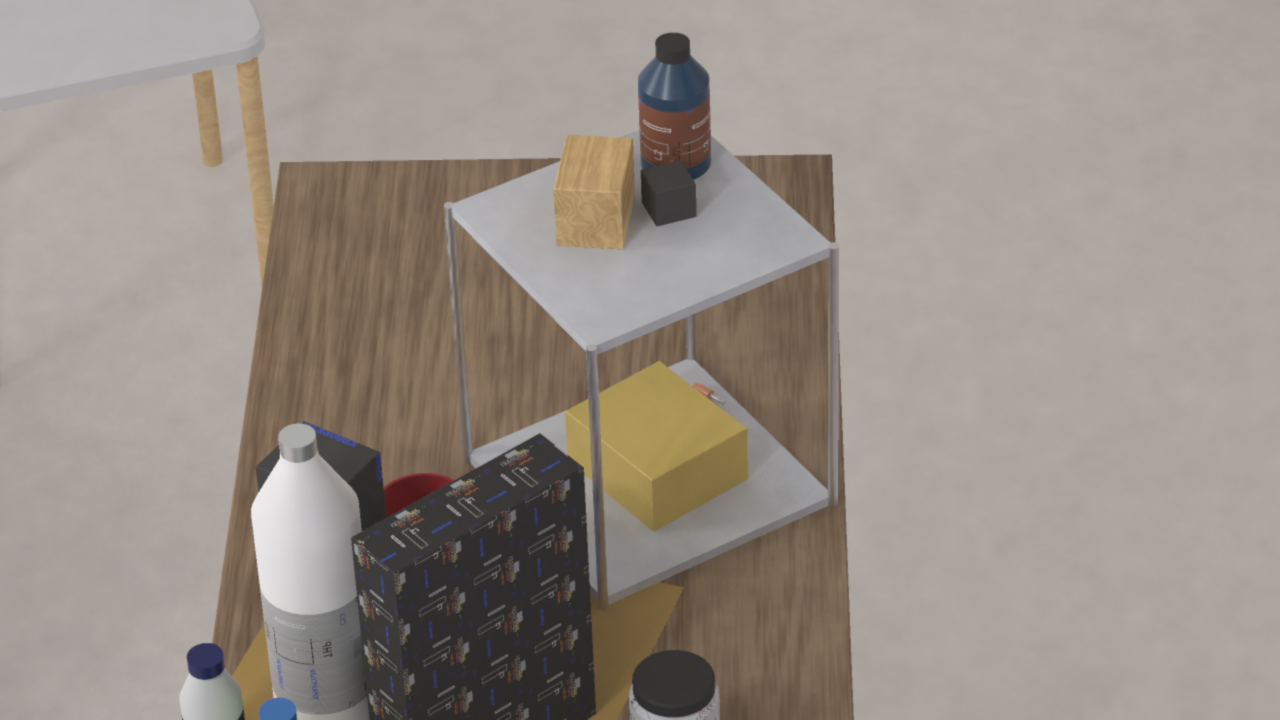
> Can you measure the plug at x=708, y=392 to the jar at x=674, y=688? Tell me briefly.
I'd say 0.51 meters.
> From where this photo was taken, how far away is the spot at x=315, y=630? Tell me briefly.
It's 3.25 meters away.
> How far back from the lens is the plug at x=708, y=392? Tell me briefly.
Roughly 3.66 meters from the viewpoint.
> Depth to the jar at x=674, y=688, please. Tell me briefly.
3.20 meters or so.
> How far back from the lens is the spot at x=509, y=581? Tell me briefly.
The camera is 3.19 meters from the spot at x=509, y=581.
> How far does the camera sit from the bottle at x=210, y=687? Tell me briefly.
3.22 meters, roughly.
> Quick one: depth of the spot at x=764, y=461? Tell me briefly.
3.59 meters, roughly.
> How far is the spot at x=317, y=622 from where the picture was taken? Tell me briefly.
Around 3.25 meters.
